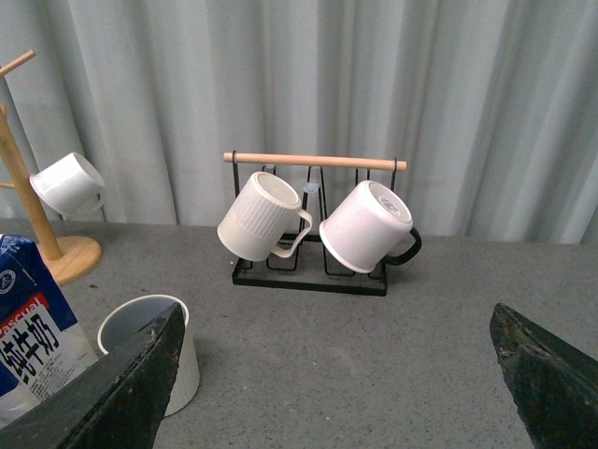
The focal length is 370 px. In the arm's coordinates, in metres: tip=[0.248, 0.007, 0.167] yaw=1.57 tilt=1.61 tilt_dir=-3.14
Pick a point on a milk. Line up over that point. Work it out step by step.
Milk: at (33, 331)
Going straight down, the gripper lands: below the picture
Offset right in the picture ~ -0.216 m
Offset up in the picture ~ 0.133 m
Picture right, in the arm's axes = (cos(yaw), sin(yaw)) = (cos(1.57), sin(1.57)) = (0.001, 1.000)
Picture up, in the arm's axes = (-sin(yaw), cos(yaw)) = (-1.000, 0.001)
Move = offset right * picture right + offset up * picture up = -0.216 * (0.001, 1.000) + 0.133 * (-1.000, 0.001) = (-0.133, -0.216) m
Goal = tip + move = (0.248, 0.007) + (-0.133, -0.216) = (0.115, -0.209) m
Distance to move = sqrt((-0.133)**2 + (-0.216)**2) = 0.254 m
Lined up before the move (within 0.02 m)? 0.254 >= 0.02, so no
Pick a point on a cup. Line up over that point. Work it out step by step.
Cup: at (184, 377)
Going straight down, the gripper lands: below the picture
Offset right in the picture ~ -0.129 m
Offset up in the picture ~ 0.176 m
Picture right, in the arm's axes = (cos(yaw), sin(yaw)) = (cos(1.57), sin(1.57)) = (0.001, 1.000)
Picture up, in the arm's axes = (-sin(yaw), cos(yaw)) = (-1.000, 0.001)
Move = offset right * picture right + offset up * picture up = -0.129 * (0.001, 1.000) + 0.176 * (-1.000, 0.001) = (-0.176, -0.129) m
Goal = tip + move = (0.248, 0.007) + (-0.176, -0.129) = (0.072, -0.122) m
Distance to move = sqrt((-0.176)**2 + (-0.129)**2) = 0.218 m
Lined up before the move (within 0.02 m)? 0.218 >= 0.02, so no
